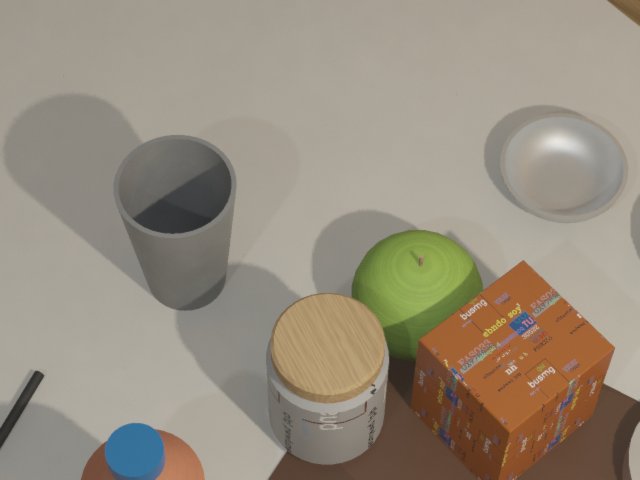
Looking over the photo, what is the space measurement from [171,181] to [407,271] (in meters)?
0.160

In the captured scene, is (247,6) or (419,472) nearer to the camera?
(419,472)

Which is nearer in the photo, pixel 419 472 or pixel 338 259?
pixel 419 472

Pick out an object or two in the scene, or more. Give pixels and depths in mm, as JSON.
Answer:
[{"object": "bowl", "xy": [563, 167], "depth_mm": 1114}, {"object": "cup", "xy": [176, 203], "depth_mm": 1048}]

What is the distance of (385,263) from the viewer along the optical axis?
0.995m

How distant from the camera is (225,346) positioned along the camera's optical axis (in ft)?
3.436

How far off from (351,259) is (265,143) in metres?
0.108

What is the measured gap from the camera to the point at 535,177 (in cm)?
110.9

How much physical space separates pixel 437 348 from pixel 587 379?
89 millimetres

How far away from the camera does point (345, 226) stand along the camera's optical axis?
109.4cm

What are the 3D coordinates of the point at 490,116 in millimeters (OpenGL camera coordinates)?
(118, 85, -1140)

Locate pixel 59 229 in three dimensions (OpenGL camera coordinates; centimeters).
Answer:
(-17.2, 0.7, -109.2)

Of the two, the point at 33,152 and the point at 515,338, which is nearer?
the point at 515,338

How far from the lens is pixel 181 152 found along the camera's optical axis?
100.8 cm

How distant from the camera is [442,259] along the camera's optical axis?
3.260ft

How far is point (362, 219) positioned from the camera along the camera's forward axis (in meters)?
1.096

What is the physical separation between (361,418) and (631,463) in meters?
0.165

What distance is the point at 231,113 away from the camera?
114.0 centimetres
